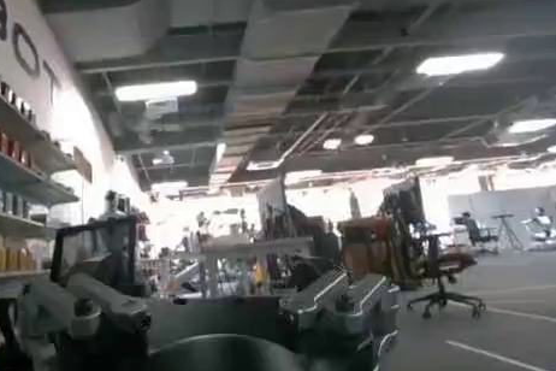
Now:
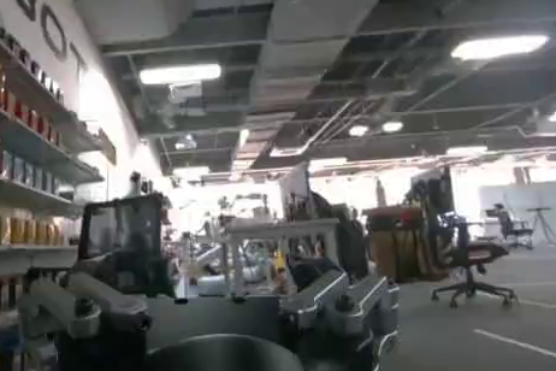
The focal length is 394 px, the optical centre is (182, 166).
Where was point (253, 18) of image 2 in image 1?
[227, 36]
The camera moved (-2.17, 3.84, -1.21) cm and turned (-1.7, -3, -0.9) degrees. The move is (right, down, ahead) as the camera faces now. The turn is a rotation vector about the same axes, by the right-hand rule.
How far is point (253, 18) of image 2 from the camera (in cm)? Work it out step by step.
In image 1: (227, 36)
Lens distortion: small
Without the rotation = (227, 36) rotated by (1.7, 3, 0.9) degrees = (251, 23)
Parallax in y = 23 - 18 = 5 px, too small to triangulate
Depth by eye ~ 266.7 cm
